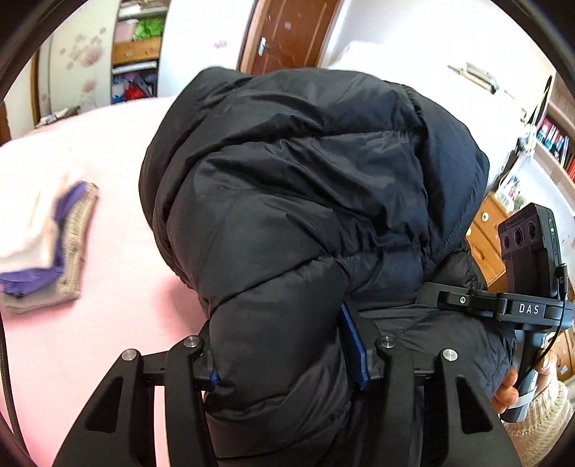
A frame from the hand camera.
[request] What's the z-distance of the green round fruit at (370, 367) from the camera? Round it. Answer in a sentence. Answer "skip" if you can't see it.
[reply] skip
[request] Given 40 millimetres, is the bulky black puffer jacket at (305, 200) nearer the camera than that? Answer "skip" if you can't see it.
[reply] No
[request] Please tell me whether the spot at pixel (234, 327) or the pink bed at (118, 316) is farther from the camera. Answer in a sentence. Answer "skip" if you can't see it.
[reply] Of the spot at pixel (234, 327) and the pink bed at (118, 316), the more remote from the camera is the pink bed at (118, 316).
